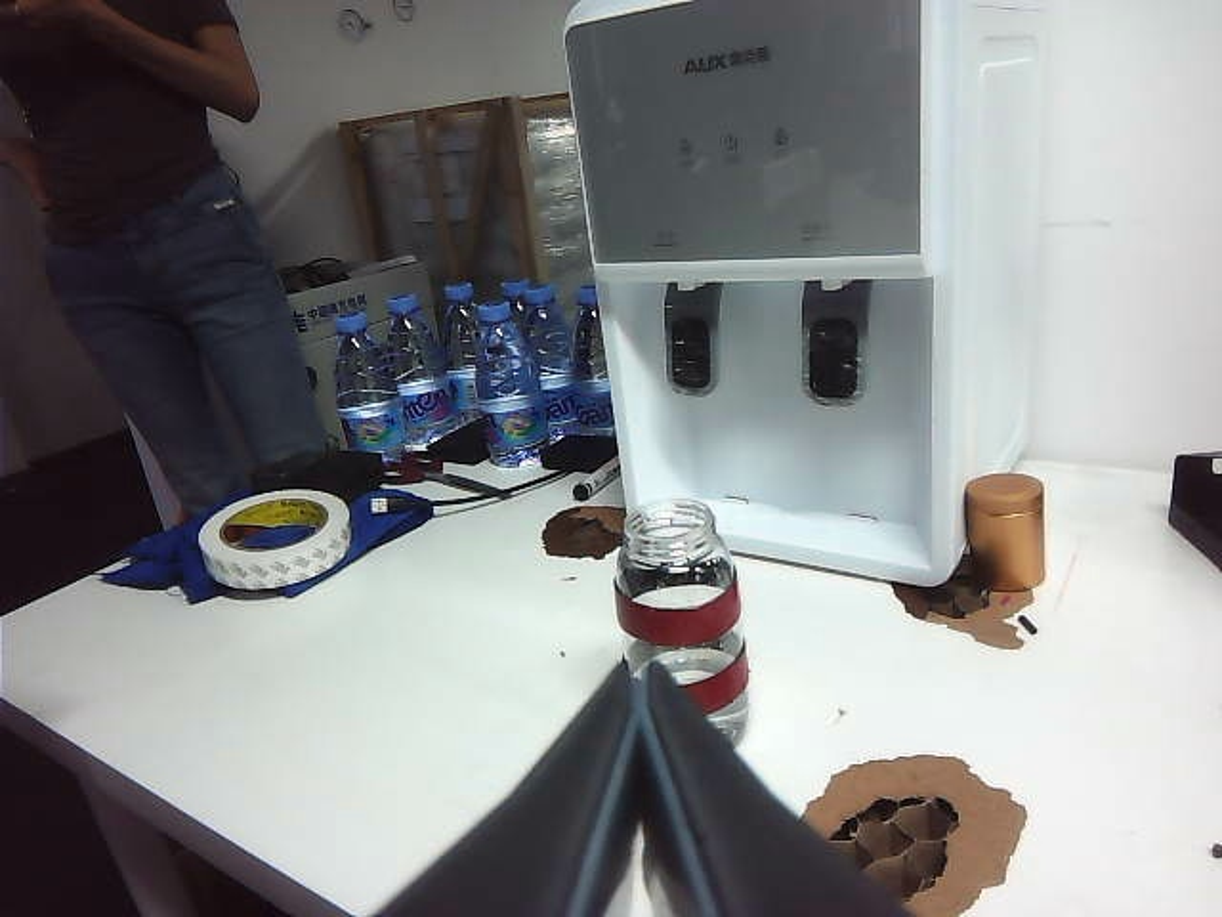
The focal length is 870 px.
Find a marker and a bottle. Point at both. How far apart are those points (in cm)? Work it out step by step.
Marker: at (592, 482), depth ≈ 79.8 cm
Bottle: at (506, 377), depth ≈ 87.2 cm
Offset in the image plane ≈ 13.6 cm
Depth offset = 87.2 - 79.8 = 7.4 cm
Total distance = √(offset in the image plane² + depth offset²) = √(13.6² + 7.4²) = 15.5 cm
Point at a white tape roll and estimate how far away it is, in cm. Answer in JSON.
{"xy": [243, 568], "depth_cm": 66.6}
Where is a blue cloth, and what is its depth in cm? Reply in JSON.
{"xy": [167, 558], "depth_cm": 75.4}
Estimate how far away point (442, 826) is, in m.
0.436
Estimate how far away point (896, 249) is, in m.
0.491
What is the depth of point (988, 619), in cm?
53.9
